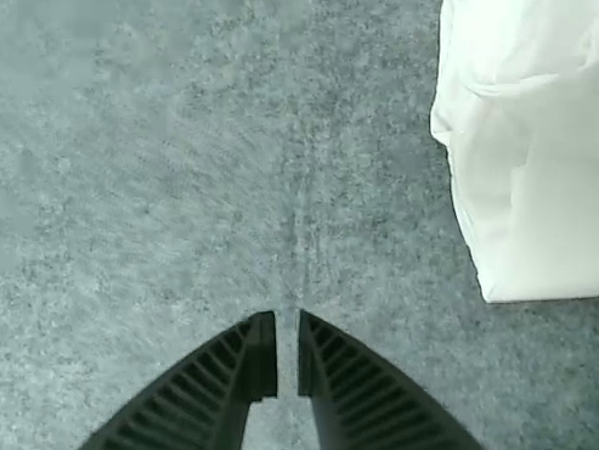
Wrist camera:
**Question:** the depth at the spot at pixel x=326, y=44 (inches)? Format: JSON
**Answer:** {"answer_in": 10.8}

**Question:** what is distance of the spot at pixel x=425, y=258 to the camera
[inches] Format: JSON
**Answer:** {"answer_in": 10.3}

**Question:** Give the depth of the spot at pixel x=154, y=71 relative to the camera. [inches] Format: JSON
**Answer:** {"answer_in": 11.5}

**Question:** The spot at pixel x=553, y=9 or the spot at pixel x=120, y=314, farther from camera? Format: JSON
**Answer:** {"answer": "spot at pixel x=120, y=314"}

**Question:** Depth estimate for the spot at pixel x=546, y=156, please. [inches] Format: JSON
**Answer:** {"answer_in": 9.8}

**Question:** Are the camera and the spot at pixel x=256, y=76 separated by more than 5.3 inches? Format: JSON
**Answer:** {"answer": true}

